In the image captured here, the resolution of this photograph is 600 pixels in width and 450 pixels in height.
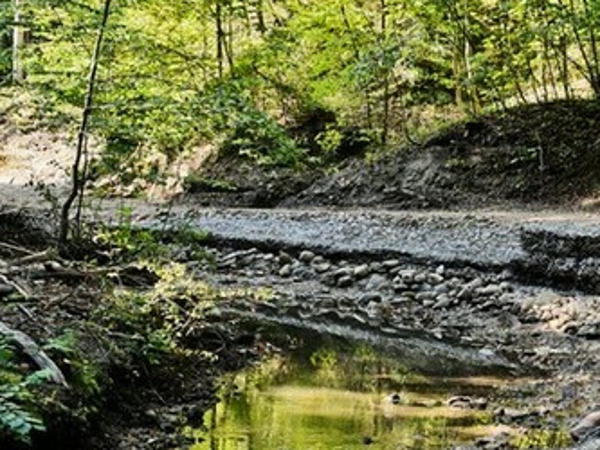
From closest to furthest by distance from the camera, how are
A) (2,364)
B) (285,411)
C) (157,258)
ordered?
1. (2,364)
2. (285,411)
3. (157,258)

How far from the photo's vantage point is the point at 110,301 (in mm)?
7935

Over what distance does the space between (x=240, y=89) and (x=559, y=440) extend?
429 centimetres

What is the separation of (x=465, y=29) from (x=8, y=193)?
8.60m

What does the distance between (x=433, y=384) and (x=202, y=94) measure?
302cm

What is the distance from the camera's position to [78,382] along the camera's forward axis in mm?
6279

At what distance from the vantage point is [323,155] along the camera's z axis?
19.3 meters

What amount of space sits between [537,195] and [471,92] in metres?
3.10

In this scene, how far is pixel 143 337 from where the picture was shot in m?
7.62

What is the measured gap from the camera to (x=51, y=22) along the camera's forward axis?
974 cm

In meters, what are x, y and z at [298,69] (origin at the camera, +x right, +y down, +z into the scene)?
(-0.01, -2.93, 19.82)

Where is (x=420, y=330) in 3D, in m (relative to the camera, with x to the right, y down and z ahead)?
(1.24, 1.08, 10.49)

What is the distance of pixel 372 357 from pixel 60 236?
2946 mm

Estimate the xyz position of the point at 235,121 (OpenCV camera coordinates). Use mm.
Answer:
(-510, -830, 8504)

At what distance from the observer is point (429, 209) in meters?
16.5

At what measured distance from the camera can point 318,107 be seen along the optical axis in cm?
2042

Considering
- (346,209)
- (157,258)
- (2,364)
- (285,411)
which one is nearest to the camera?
(2,364)

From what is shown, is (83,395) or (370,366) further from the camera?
(370,366)

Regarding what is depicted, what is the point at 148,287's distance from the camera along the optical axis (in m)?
8.93

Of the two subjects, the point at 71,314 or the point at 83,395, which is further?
the point at 71,314

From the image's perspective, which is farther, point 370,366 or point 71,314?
point 370,366

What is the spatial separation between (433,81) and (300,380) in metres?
11.6

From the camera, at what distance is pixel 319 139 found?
19.6m
